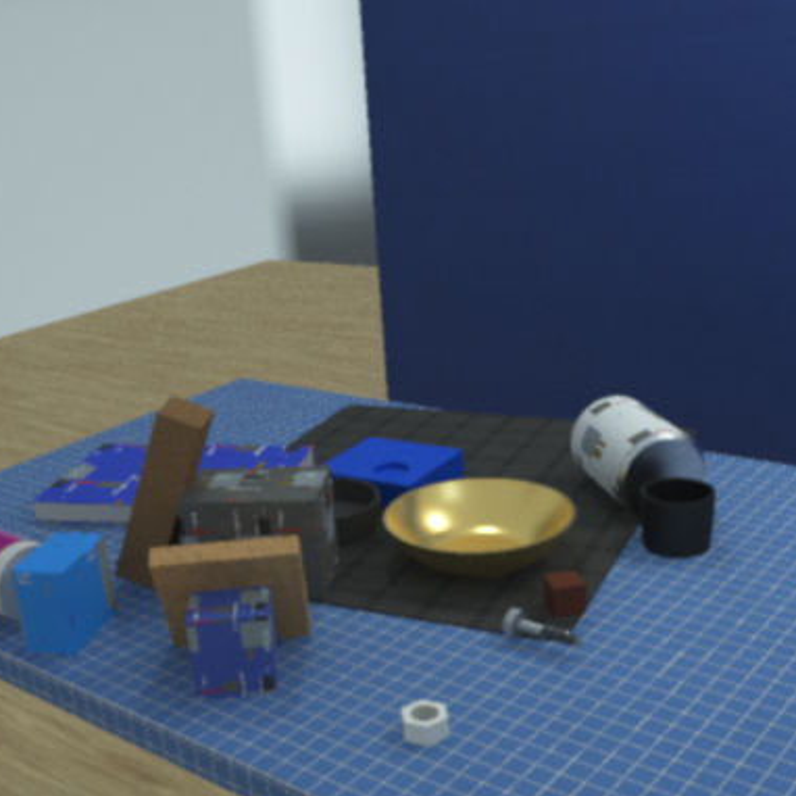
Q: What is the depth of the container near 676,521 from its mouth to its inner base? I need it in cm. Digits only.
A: 4.1
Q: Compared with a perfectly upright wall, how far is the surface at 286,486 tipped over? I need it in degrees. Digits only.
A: 90
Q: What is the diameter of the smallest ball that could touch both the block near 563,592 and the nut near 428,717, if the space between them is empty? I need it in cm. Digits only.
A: 14.3
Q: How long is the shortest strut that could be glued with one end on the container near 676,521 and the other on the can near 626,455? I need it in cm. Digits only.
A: 1.3
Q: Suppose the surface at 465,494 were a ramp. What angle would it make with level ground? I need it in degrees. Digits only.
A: 57
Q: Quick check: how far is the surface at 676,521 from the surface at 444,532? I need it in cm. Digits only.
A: 17.8
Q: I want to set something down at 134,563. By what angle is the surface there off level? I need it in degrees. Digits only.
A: 90
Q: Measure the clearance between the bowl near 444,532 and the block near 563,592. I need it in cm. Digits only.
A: 2.2
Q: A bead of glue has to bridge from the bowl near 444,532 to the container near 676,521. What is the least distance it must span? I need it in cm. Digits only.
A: 5.1
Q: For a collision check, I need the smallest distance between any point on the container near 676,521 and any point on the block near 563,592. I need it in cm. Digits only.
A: 9.7
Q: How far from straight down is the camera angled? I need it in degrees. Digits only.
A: 73
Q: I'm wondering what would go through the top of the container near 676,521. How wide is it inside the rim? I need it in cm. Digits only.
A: 4.9
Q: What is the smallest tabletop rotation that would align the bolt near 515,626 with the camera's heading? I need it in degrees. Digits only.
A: 51
